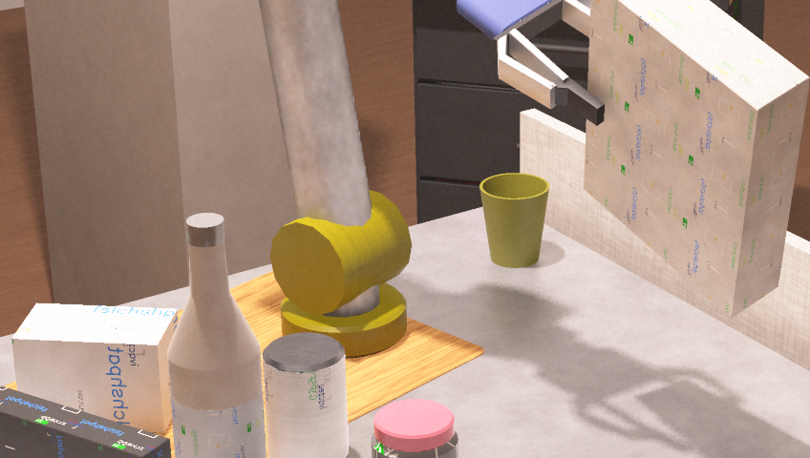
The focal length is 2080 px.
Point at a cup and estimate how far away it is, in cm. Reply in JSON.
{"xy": [514, 218], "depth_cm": 224.3}
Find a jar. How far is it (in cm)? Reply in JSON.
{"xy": [415, 430], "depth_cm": 165.6}
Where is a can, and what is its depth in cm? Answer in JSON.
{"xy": [306, 397], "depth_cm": 183.8}
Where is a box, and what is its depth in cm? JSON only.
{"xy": [98, 361], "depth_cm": 192.7}
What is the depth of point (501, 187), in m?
2.300
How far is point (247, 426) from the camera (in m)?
1.695
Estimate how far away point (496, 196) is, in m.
2.299
